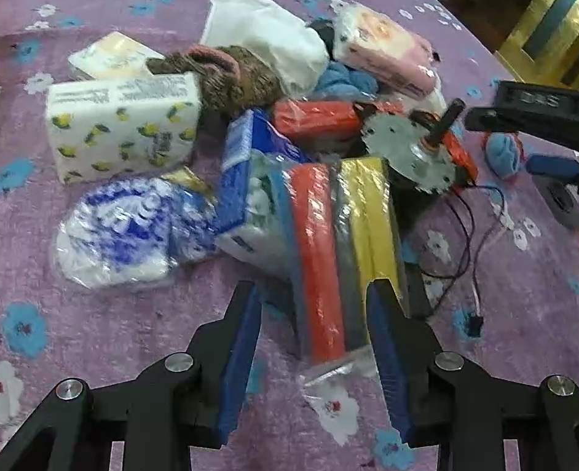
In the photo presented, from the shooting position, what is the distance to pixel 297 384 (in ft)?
0.510

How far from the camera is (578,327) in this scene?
8.81 inches

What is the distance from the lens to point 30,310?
0.440 ft

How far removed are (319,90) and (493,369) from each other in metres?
0.198

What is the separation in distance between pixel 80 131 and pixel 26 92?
10.5cm

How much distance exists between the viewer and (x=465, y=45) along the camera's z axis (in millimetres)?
478

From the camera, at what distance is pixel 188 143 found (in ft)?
0.593

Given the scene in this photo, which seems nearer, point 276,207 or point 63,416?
point 63,416

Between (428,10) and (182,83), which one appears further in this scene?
(428,10)

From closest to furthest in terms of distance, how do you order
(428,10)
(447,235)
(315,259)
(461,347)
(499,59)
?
(315,259) < (461,347) < (447,235) < (428,10) < (499,59)

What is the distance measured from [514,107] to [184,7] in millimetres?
291

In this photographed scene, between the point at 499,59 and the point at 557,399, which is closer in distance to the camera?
the point at 557,399

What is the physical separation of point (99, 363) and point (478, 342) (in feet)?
0.633

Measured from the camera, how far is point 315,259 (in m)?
0.143

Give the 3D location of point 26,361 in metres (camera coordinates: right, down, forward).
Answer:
(-0.108, 0.055, 0.122)

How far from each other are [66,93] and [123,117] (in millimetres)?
30

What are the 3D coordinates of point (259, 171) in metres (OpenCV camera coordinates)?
(-0.013, -0.027, 0.158)

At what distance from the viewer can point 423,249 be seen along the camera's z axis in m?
0.220

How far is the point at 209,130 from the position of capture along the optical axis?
0.213 m

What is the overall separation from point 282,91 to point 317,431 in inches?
7.07

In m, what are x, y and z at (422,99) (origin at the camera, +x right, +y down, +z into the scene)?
(0.095, -0.096, 0.248)

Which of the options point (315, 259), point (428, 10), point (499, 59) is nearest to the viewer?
point (315, 259)

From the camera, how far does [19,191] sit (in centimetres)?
15.9
